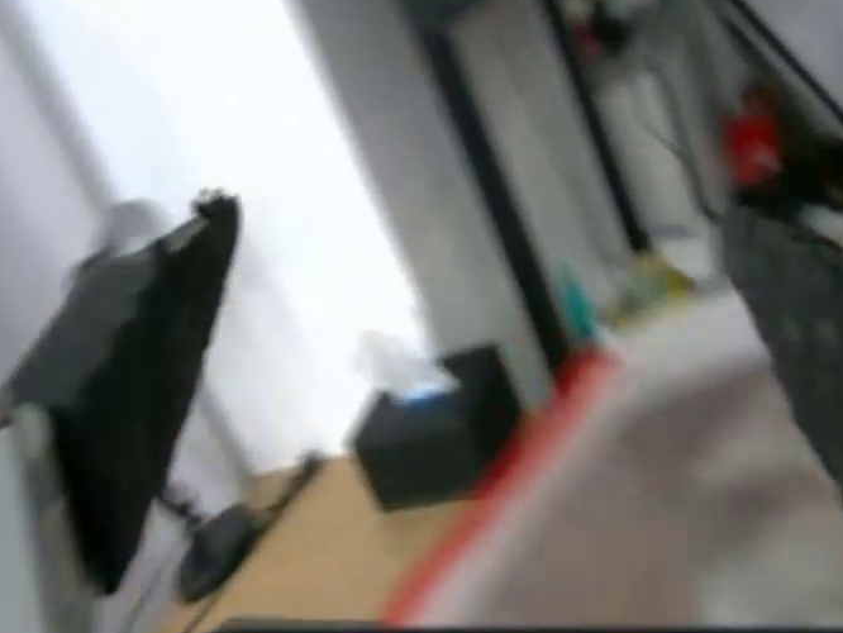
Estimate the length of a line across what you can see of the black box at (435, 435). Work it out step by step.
Physical size ≈ 22.2 cm
Endpoints: (363, 472), (516, 395)
Size in the image = √((516 - 363)² + (472 - 395)²) = 171 px
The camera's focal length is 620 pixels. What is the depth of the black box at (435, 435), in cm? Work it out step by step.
Distance = focal length × physical size / size in the image = 620 × 22.2 / 171 = 80.5 cm
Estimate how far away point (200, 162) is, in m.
0.982
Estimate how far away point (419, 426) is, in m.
0.787
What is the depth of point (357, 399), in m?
1.023
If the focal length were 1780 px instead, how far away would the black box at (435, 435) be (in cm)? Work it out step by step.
Distance = focal length × physical size / size in the image = 1780 × 22.2 / 171 = 231.1 cm
